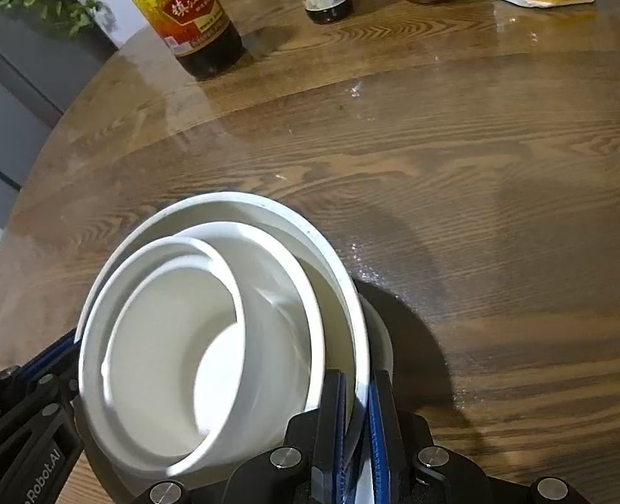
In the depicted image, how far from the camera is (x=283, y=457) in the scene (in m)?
0.077

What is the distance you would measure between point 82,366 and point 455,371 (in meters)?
0.159

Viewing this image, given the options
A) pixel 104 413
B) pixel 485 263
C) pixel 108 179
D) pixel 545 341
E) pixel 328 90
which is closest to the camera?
pixel 104 413

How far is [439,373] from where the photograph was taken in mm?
162

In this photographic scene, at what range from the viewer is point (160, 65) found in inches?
15.91

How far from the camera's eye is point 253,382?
107mm

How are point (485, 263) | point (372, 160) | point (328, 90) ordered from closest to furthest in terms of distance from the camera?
point (485, 263), point (372, 160), point (328, 90)

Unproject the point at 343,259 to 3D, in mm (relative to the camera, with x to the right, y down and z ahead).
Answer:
(17, 4, 205)

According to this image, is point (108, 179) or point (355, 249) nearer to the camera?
point (355, 249)

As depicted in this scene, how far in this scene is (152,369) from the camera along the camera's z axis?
15.2 cm

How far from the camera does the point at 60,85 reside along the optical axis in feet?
3.198

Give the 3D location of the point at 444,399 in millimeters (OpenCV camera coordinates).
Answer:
(59, 65, 156)

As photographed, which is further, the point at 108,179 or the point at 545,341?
the point at 108,179

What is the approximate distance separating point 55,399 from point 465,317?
7.09 inches

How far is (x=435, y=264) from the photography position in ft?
0.605

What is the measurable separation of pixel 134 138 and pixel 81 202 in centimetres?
8.1

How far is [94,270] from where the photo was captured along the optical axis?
28.1cm

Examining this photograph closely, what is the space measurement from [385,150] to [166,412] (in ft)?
0.609

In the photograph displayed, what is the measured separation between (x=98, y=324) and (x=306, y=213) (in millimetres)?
131

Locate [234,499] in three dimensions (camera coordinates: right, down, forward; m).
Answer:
(-0.016, 0.047, 0.063)

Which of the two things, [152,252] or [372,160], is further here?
[372,160]

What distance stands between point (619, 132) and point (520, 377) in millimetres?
167

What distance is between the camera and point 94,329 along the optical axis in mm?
138
